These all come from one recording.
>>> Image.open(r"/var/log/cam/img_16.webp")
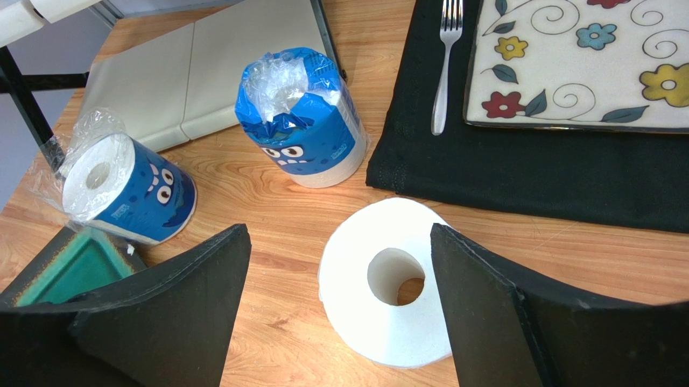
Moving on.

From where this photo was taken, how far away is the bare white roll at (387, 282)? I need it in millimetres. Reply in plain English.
Maybe 278 millimetres.
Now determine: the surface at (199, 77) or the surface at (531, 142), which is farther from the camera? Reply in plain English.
The surface at (199, 77) lies farther out.
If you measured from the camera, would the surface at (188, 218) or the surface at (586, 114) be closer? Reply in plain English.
I'd say the surface at (586, 114).
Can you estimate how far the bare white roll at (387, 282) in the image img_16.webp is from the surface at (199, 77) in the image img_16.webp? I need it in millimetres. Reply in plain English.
It's about 440 millimetres.
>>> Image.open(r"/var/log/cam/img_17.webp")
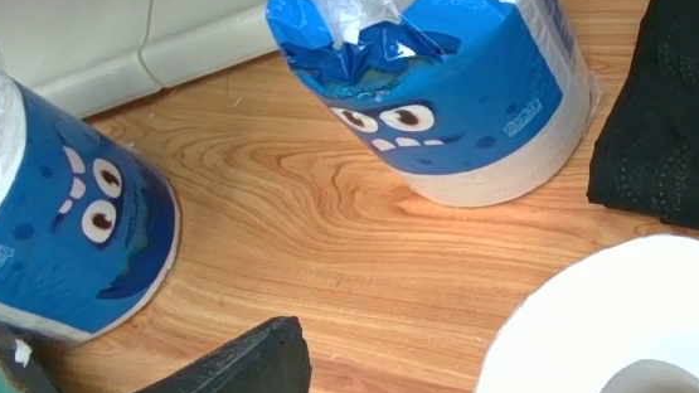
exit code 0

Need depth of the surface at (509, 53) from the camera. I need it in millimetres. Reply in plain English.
Roughly 306 millimetres from the viewpoint.
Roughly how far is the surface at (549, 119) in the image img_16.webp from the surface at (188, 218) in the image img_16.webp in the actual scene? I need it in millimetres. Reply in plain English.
Around 432 millimetres.
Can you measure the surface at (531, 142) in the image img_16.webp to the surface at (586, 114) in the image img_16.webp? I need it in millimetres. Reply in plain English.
I'd say 53 millimetres.
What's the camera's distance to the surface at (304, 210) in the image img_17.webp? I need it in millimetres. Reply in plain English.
The surface at (304, 210) in the image img_17.webp sits about 445 millimetres away.
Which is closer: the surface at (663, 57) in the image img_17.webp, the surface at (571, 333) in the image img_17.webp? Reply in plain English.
The surface at (571, 333) in the image img_17.webp sits closer.
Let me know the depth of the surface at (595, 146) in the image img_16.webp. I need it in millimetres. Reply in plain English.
Approximately 317 millimetres.
